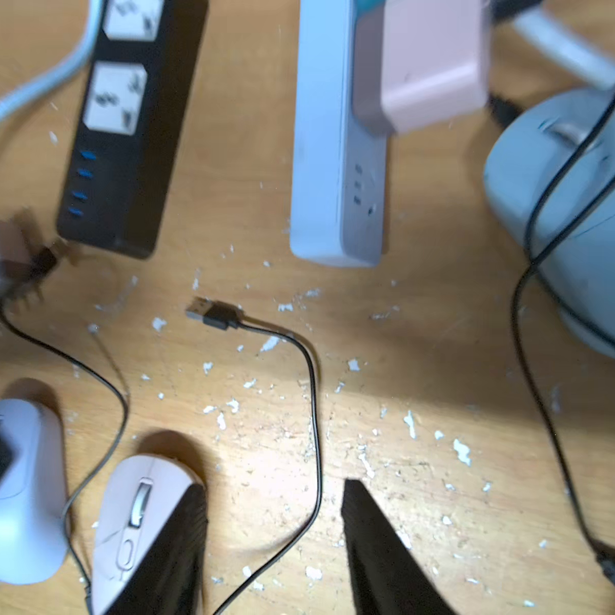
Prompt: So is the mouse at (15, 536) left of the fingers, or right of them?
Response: Left

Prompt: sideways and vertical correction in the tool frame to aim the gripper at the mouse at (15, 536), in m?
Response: 0.152m to the left, 0.115m down

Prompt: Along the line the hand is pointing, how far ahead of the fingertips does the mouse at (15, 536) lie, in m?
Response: 0.060m

